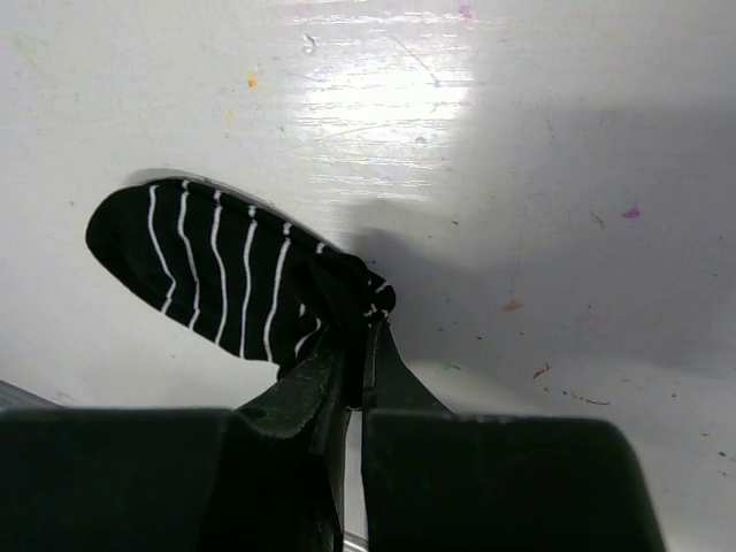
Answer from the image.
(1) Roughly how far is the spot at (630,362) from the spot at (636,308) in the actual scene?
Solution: 20 mm.
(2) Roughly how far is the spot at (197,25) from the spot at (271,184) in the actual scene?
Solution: 45 mm.
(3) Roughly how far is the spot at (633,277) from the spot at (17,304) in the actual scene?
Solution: 367 mm.
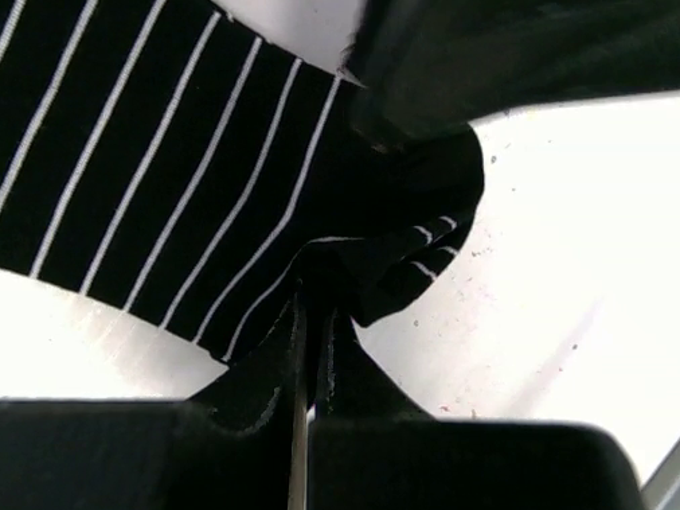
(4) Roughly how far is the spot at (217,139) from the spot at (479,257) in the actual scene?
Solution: 92 mm.
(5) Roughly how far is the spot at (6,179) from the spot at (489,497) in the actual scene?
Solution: 128 mm.
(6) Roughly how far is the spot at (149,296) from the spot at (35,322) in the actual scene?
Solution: 28 mm.
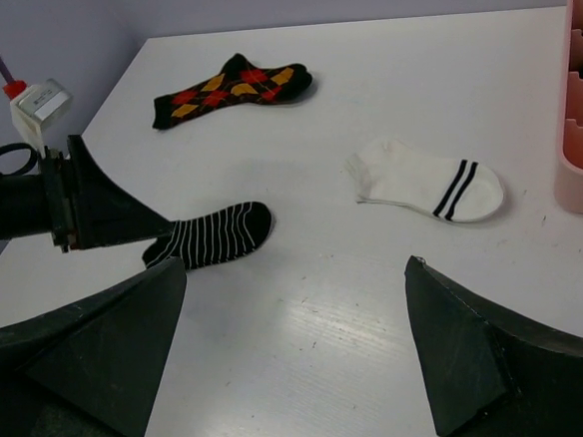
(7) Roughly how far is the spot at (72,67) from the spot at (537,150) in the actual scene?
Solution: 870 mm.
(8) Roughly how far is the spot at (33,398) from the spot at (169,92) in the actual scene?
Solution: 773 mm.
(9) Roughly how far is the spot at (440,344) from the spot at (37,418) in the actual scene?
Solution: 93 mm.
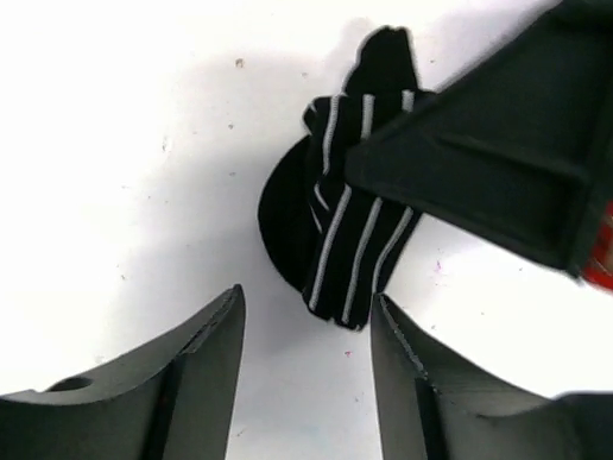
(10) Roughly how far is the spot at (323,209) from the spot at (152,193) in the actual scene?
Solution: 62 mm.
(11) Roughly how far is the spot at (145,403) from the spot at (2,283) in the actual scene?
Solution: 114 mm.
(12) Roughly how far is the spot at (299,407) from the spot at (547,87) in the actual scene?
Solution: 153 mm.
